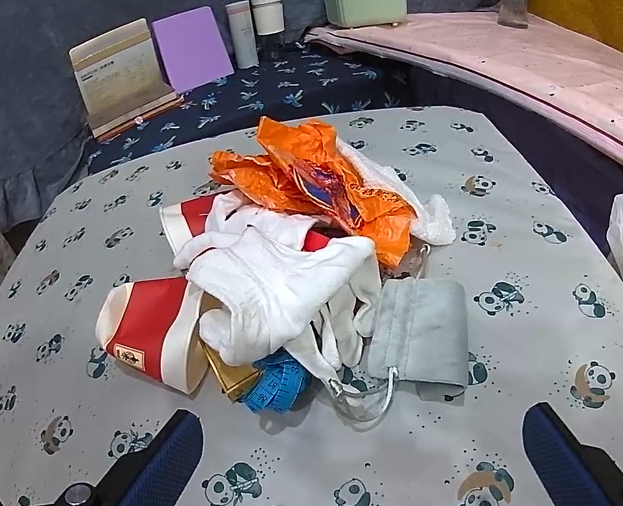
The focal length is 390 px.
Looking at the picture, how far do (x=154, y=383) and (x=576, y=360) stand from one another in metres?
0.29

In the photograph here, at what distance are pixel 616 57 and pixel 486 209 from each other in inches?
35.07

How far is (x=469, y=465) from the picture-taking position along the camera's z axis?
0.18 meters

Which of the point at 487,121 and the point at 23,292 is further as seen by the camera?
the point at 487,121

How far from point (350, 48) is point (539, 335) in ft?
2.77

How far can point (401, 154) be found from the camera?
0.43m

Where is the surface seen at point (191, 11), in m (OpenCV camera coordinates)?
(-0.334, -0.642, 0.865)

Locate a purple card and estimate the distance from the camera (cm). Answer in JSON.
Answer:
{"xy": [189, 46], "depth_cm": 88.1}

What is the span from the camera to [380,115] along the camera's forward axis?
0.52m

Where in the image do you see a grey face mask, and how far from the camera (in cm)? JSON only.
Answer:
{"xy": [422, 333], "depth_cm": 22.3}

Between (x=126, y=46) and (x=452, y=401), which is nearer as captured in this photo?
(x=452, y=401)

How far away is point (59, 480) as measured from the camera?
204mm

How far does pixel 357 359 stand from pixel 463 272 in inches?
4.30

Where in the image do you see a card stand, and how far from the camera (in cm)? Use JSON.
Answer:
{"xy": [119, 71], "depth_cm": 81.8}

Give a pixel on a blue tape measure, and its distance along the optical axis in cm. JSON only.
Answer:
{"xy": [279, 387], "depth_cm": 20.1}

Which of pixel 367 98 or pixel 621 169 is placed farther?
pixel 367 98

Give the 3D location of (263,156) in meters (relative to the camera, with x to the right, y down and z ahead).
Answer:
(-0.038, -0.074, 0.296)

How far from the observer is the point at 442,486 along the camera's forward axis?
174mm

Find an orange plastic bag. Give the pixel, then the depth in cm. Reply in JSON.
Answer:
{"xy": [317, 180], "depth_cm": 29.6}

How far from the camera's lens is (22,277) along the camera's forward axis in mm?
403

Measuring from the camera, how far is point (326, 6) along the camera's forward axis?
924 mm

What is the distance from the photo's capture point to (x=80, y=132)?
0.84m
